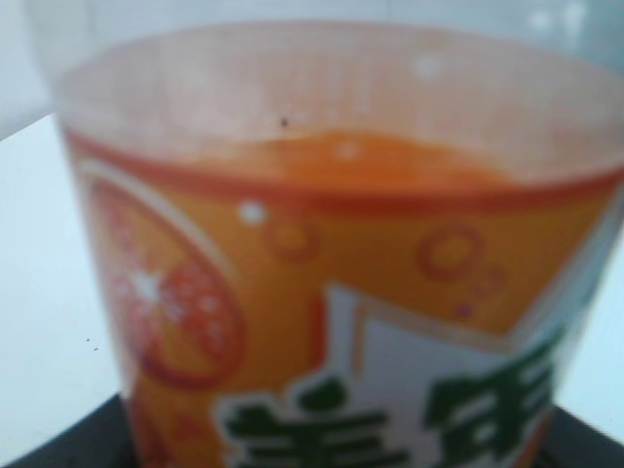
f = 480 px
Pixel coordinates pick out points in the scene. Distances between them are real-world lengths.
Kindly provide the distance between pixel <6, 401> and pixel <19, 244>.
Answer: Around 12.9 cm
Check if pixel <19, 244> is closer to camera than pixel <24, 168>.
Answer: Yep
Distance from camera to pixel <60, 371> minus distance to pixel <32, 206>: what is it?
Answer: Around -12.8 cm
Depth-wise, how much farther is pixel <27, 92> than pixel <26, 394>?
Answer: Around 30.3 cm
